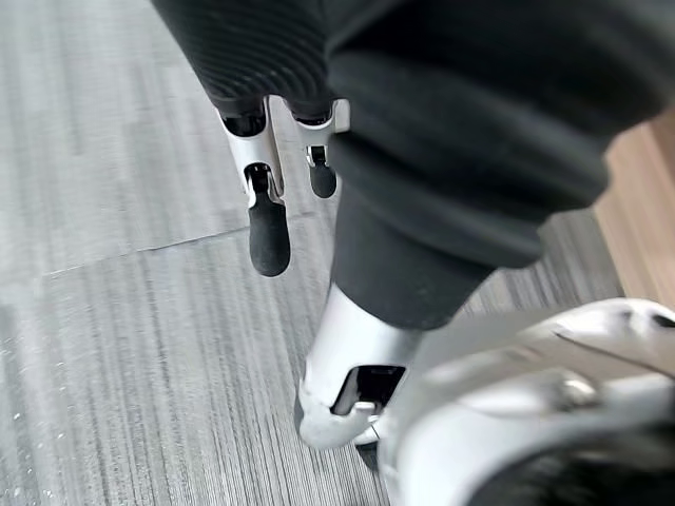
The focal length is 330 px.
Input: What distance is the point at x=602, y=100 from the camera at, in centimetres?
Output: 4.6 cm
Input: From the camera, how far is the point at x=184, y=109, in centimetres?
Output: 63.7 cm
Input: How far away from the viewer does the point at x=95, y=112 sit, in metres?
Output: 0.635 m
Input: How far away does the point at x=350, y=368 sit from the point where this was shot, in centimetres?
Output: 7.4 cm
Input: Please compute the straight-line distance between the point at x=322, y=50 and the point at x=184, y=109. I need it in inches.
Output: 27.0 in
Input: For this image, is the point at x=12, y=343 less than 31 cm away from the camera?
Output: nope
